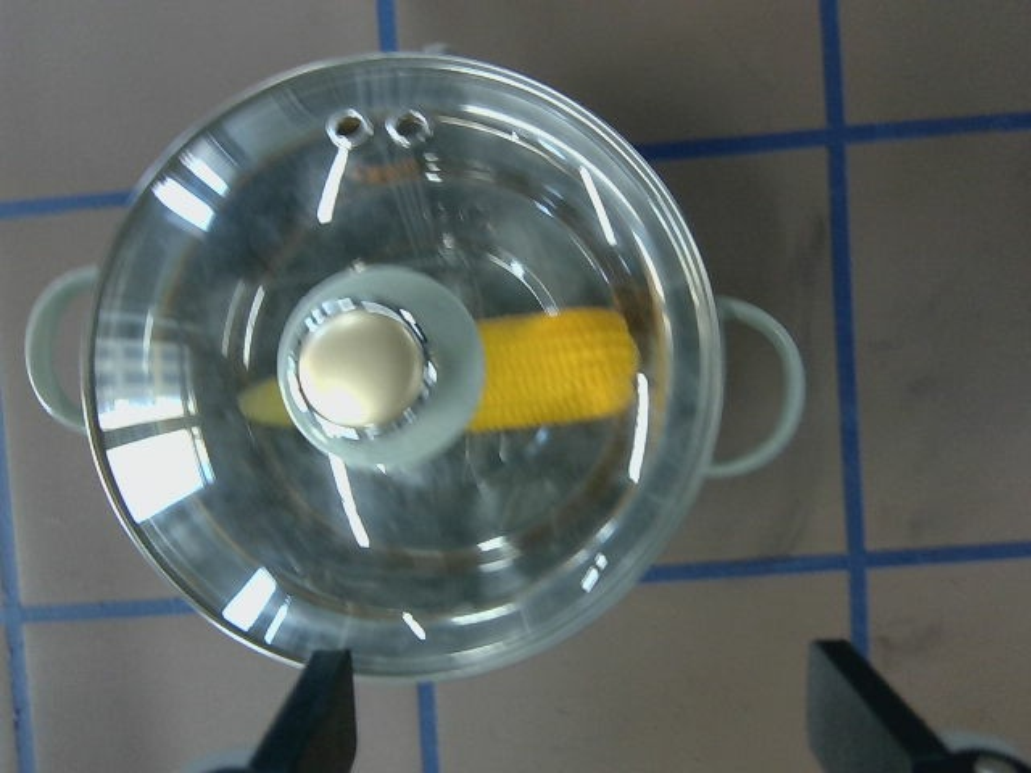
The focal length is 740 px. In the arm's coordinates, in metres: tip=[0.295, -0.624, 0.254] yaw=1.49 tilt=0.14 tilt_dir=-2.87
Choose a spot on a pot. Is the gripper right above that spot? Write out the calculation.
Pot: at (398, 409)
Spot straight below the gripper: (566, 510)
Gap right in the picture: about -0.052 m
Gap up in the picture: about 0.055 m
Picture right, in the arm's axes = (cos(yaw), sin(yaw)) = (cos(1.49), sin(1.49)) = (0.081, 0.997)
Picture up, in the arm's axes = (-sin(yaw), cos(yaw)) = (-0.997, 0.081)
Move = gap right * picture right + gap up * picture up = -0.052 * (0.081, 0.997) + 0.055 * (-0.997, 0.081) = (-0.059, -0.047) m
New position = tip + move = (0.295, -0.624) + (-0.059, -0.047) = (0.236, -0.671) m
Distance to move = sqrt((-0.059)^2 + (-0.047)^2) = 0.075 m
Lined up (within 0.02 m)? 0.075 >= 0.02, so no
